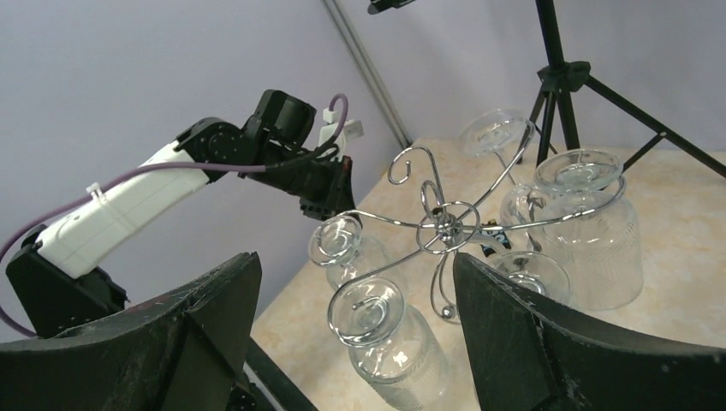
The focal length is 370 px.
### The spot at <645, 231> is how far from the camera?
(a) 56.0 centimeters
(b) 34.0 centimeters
(a)

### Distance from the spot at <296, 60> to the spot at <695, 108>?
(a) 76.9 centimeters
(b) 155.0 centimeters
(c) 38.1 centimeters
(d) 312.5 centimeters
(a)

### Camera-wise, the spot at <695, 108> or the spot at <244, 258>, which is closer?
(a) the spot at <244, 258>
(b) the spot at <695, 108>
(a)

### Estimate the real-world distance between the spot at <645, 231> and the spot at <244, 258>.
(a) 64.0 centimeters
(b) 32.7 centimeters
(a)

